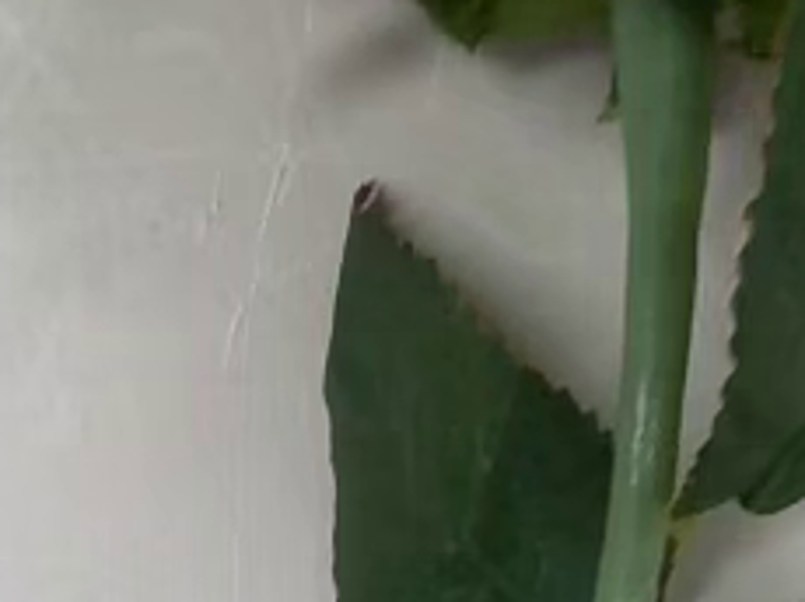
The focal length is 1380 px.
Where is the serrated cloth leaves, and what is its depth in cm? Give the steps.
Position in the image: (477, 498)
Opposite edges: (334, 483), (607, 483)
Size in the image = 607 - 334 = 273 px
True size ≈ 2.5 cm
Depth = focal length * true size / size in the image = 1380 * 2.5 / 273 = 12.6 cm
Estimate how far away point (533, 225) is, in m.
0.137
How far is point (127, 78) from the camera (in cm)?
13.6
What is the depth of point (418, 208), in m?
0.136
